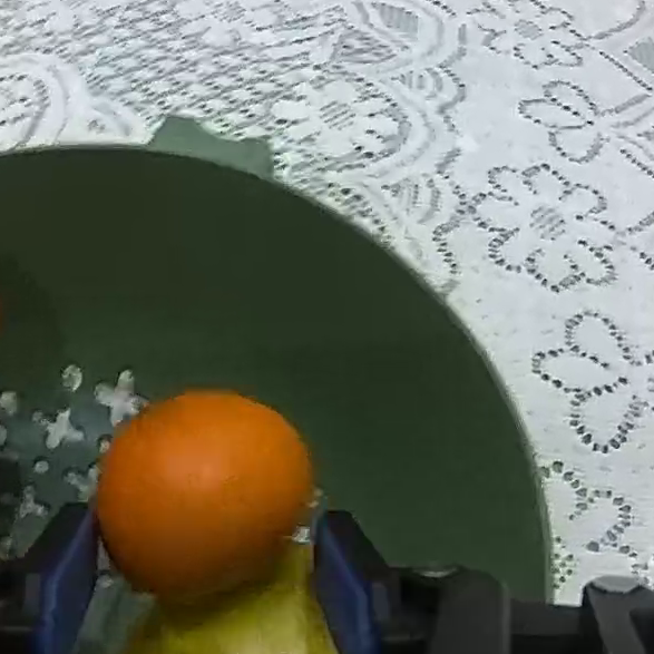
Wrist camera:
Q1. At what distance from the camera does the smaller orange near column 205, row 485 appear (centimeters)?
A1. around 13.1 cm

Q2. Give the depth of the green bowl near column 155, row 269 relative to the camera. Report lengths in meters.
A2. around 0.227 m

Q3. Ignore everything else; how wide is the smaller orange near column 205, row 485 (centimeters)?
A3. around 3.7 cm

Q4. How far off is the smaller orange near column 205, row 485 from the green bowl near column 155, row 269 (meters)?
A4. around 0.105 m

